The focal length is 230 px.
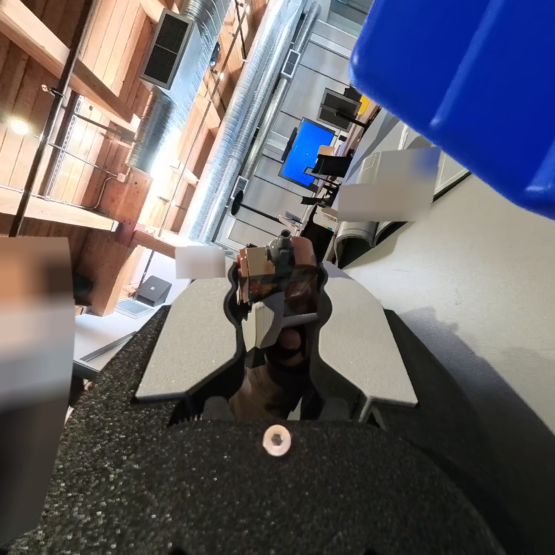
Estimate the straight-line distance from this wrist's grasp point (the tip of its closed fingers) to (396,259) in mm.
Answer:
133

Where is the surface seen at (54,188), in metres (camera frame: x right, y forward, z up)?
(-2.419, 2.526, 0.964)

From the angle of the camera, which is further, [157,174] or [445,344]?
[157,174]

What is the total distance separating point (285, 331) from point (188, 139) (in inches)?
205.52

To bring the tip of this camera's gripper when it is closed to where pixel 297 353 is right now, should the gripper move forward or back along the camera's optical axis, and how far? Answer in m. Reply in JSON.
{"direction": "forward", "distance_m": 0.082}

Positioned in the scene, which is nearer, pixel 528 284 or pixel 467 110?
pixel 467 110

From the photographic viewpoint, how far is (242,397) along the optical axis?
31.1cm

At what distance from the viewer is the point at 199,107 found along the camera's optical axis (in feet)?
13.67

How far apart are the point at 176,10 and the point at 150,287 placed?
3.86m

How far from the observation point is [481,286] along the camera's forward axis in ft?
0.39

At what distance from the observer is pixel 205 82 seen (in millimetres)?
3916

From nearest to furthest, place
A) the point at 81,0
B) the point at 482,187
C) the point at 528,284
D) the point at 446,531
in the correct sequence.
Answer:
1. the point at 446,531
2. the point at 528,284
3. the point at 482,187
4. the point at 81,0

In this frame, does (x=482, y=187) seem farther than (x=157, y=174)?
No

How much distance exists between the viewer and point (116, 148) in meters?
3.00

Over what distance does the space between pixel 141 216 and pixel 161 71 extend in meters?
1.68

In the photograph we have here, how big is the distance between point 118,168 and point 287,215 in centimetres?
265.0

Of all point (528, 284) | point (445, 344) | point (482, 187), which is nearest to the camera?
point (528, 284)

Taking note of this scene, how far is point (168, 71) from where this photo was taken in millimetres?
2282

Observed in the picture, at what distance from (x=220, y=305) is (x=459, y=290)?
13.1 cm

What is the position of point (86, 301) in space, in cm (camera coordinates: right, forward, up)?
(-268.1, 327.0, -33.1)

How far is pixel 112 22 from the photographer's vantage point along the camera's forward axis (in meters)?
2.40

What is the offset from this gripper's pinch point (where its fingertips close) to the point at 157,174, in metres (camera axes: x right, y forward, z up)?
(-1.379, 2.542, 1.177)

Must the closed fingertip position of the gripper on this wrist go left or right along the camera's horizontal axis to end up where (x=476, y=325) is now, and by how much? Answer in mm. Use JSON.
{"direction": "right", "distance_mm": 96}

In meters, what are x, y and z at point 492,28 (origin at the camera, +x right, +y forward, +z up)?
(0.047, 0.051, 0.055)

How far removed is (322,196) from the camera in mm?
4938

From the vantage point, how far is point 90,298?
3271 mm

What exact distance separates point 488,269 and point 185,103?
3356mm
